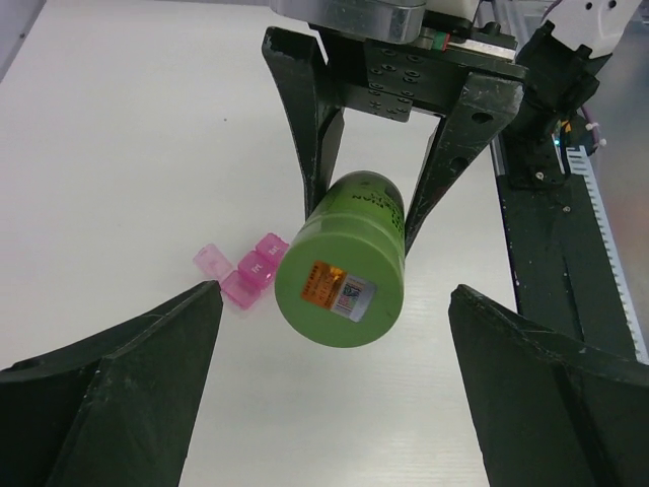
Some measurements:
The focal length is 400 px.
Give me the depth of the pink pill box at x=241, y=274.
The camera is 43.3 cm from the pink pill box at x=241, y=274.
Give me the depth of the white tabletop at x=122, y=122.
The camera is 54.8 cm from the white tabletop at x=122, y=122.
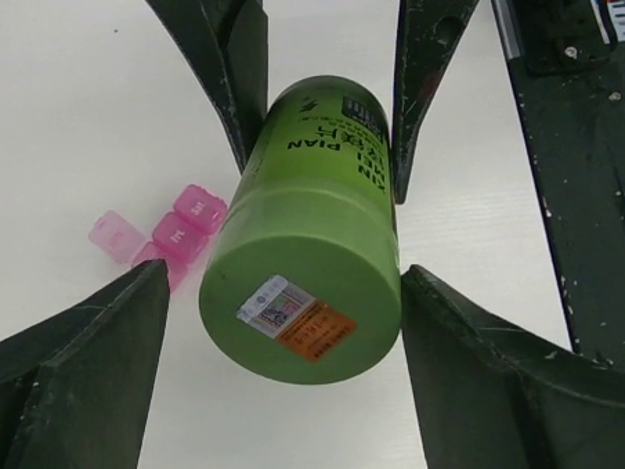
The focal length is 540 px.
Give me the depth of the pink pill box at x=173, y=241.
The camera is 42.0 cm from the pink pill box at x=173, y=241.
Give me the depth of the base sticker at x=297, y=317.
The camera is 13.2 cm from the base sticker at x=297, y=317.
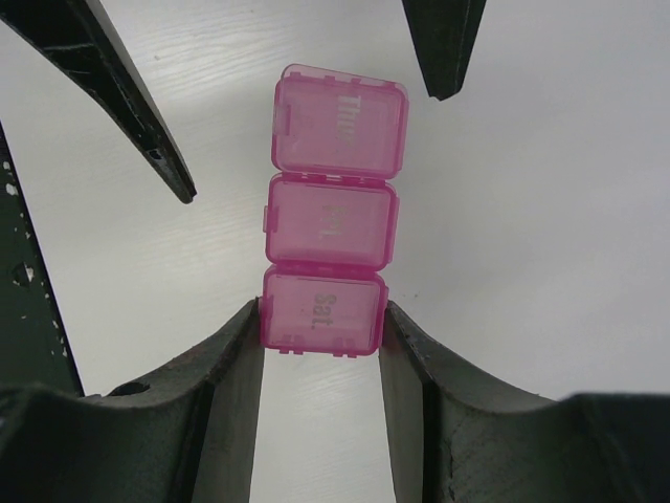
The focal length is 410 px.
Give me the depth of the containers at x=329, y=220.
The camera is 12.6 cm from the containers at x=329, y=220.
Give me the depth of pixel x=567, y=107.
The camera is 31.7 cm from pixel x=567, y=107.
